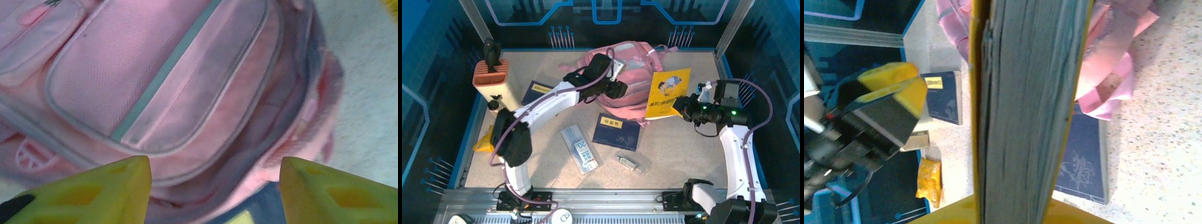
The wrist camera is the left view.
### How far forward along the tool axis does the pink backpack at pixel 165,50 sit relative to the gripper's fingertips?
15 cm

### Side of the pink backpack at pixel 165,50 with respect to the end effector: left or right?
left

